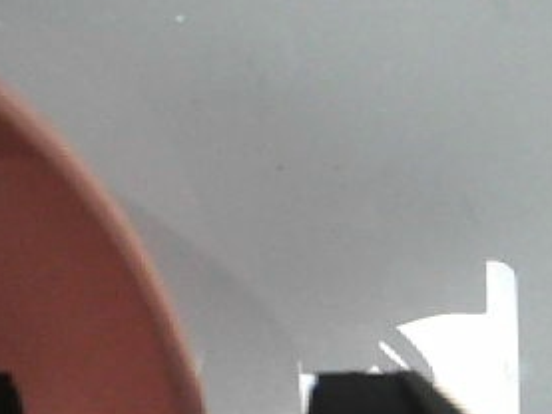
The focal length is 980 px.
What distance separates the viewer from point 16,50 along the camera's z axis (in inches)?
6.72

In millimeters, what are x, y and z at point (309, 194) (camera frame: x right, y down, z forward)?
(6, -2, 180)

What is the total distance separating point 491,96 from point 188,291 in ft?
0.211

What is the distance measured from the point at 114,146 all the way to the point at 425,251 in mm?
60

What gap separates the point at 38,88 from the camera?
6.78 inches

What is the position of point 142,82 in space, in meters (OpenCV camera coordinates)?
(-0.024, -0.022, 0.174)

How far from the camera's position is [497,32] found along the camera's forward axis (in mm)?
180

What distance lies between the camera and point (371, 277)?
0.604 feet

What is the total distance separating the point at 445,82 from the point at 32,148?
0.074 m

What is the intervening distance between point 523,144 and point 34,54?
89mm

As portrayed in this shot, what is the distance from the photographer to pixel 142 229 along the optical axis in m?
0.178

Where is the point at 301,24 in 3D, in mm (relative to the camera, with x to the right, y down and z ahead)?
(5, -32, 176)

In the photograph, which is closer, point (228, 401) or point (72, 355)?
point (72, 355)

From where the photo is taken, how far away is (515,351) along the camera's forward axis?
189 mm

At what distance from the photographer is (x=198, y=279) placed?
181 mm

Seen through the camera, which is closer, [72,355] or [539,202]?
[72,355]

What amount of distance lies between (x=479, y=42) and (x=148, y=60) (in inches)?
2.30

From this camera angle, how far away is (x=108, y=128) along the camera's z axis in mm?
174

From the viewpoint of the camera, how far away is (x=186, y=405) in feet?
0.541

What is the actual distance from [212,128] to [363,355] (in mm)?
51
